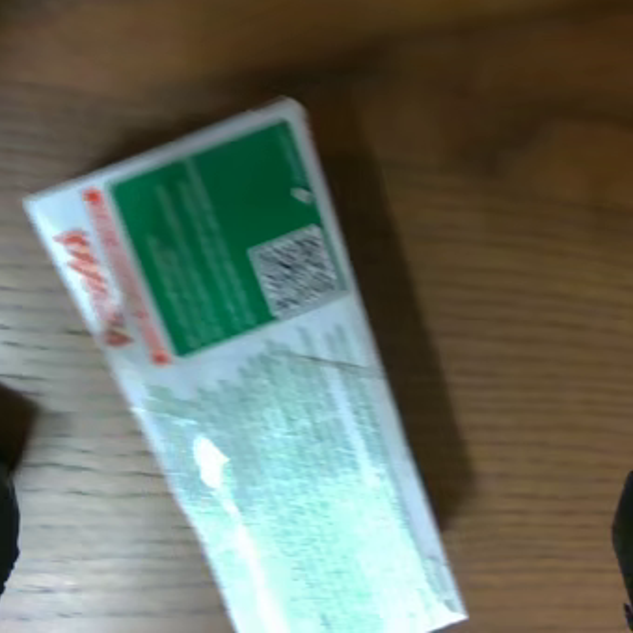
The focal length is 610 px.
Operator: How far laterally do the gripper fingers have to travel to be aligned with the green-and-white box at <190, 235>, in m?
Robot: left 0.022
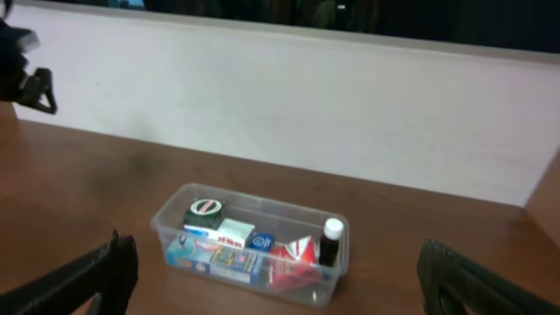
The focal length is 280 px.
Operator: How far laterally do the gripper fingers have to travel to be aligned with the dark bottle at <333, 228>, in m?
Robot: right 0.089
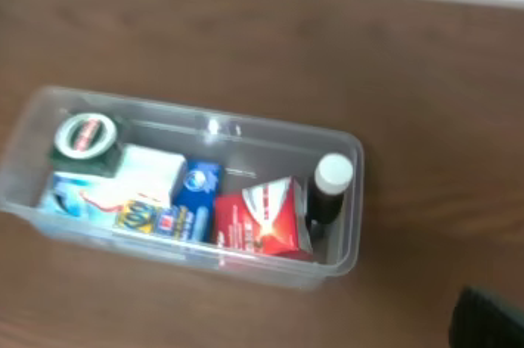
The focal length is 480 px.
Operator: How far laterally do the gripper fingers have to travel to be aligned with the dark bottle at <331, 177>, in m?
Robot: right 0.096
